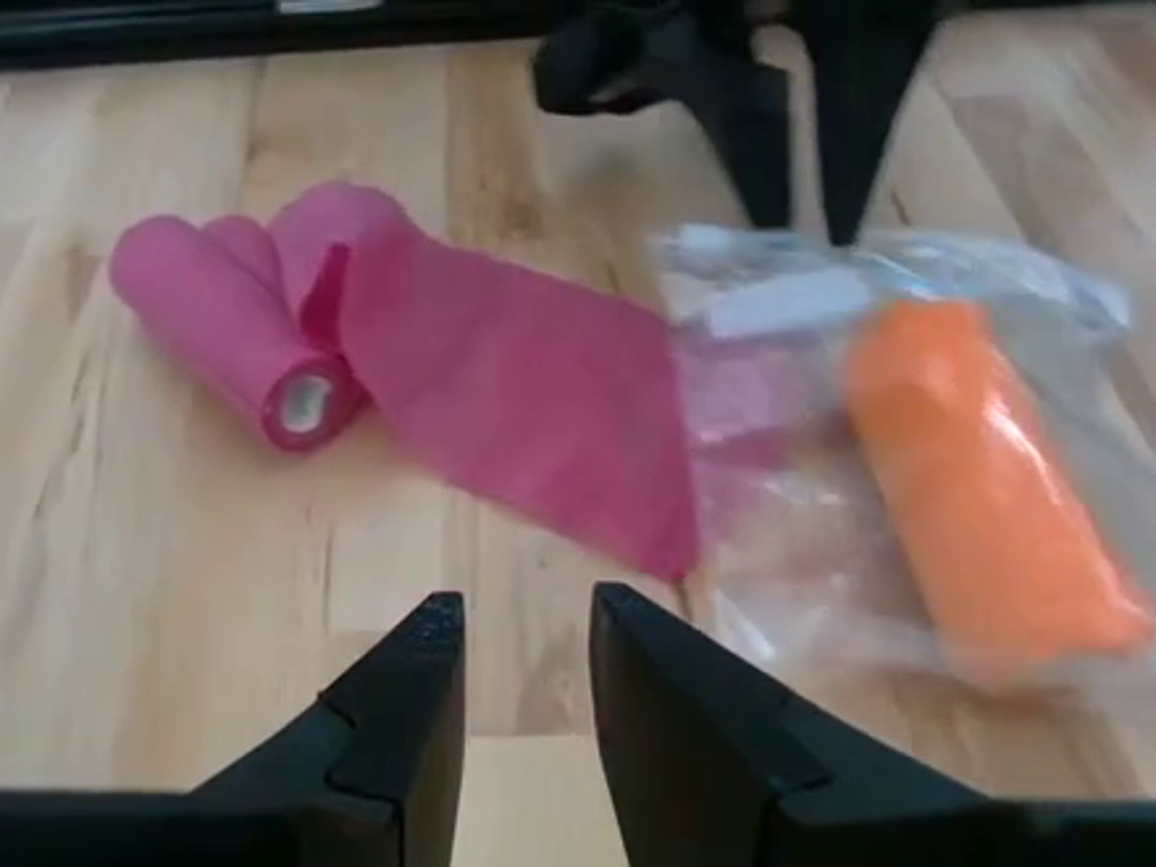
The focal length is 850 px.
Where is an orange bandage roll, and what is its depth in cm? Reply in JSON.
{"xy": [1036, 602], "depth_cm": 20.0}
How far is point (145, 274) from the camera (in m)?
0.293
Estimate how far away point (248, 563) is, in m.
0.260
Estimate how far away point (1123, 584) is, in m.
0.197
